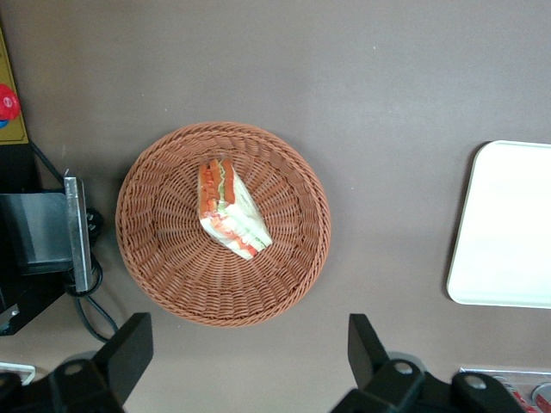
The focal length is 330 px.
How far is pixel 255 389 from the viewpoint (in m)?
0.587

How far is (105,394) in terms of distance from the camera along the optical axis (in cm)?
8.7

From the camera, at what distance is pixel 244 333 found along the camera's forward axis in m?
0.560

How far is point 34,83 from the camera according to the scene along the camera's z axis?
1.487ft

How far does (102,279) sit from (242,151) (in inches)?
11.90

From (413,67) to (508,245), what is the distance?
323 mm

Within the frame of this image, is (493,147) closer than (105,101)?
No

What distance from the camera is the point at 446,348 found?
581 mm

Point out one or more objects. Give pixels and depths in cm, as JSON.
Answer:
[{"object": "basket", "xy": [222, 292], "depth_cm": 52.2}, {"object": "tray", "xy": [509, 233], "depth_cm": 53.0}, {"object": "sandwich", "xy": [230, 211], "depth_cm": 37.2}]

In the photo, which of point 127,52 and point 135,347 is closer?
point 135,347

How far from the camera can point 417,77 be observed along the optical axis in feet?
1.540

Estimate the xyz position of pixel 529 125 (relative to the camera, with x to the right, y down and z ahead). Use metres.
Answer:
(0.373, -0.127, 0.492)

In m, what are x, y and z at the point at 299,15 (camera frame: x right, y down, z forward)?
(0.029, -0.262, 0.445)

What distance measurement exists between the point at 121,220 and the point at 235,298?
200 mm

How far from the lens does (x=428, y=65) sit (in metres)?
0.466

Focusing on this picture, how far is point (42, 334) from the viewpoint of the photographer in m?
0.546

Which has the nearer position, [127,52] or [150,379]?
[127,52]

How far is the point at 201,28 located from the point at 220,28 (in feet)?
0.083
